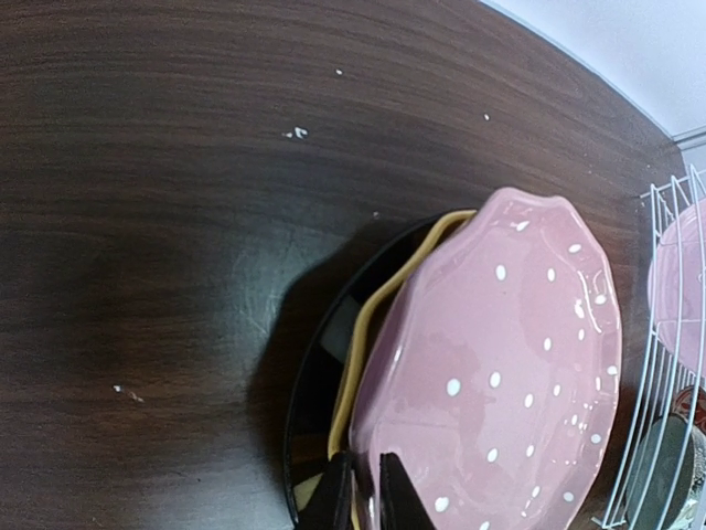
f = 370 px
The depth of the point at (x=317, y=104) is 18 centimetres.
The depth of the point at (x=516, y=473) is 15 centimetres.
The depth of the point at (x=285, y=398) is 16 centimetres.
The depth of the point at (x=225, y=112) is 15 centimetres.
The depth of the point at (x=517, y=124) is 25 centimetres.
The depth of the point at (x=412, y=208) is 19 centimetres.
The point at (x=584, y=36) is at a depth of 32 centimetres.
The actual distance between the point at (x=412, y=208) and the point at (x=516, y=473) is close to 15 centimetres.
